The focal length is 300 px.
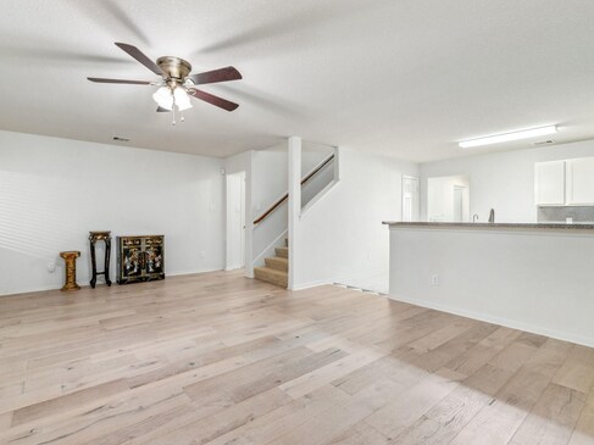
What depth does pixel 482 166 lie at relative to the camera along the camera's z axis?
6.24m

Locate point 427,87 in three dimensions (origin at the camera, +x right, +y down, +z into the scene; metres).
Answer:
(1.20, -1.27, 2.86)

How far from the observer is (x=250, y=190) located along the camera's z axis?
556 cm

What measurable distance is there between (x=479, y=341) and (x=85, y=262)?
18.2 ft

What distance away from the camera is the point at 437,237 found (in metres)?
3.90

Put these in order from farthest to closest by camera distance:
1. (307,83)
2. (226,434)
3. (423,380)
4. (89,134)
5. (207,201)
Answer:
(207,201)
(89,134)
(307,83)
(423,380)
(226,434)

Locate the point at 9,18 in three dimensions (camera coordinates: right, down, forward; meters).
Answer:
(-1.75, -1.24, 1.62)

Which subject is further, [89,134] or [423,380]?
[89,134]

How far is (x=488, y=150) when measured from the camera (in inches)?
228

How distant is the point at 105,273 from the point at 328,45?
477 cm

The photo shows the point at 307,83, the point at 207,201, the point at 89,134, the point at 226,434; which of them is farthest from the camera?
the point at 207,201

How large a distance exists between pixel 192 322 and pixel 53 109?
2920 millimetres

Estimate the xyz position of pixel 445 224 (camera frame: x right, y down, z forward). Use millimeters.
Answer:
(1774, 25, 3757)

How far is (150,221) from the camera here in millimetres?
5309

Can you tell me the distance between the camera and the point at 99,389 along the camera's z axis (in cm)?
192

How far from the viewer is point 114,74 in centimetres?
239

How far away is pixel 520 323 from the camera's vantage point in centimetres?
330

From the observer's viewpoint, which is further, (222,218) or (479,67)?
(222,218)

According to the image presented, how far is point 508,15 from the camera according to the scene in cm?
186

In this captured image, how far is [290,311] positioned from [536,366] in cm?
225

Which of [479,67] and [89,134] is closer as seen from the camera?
[479,67]

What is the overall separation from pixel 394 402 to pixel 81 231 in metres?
5.09

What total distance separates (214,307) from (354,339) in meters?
1.79
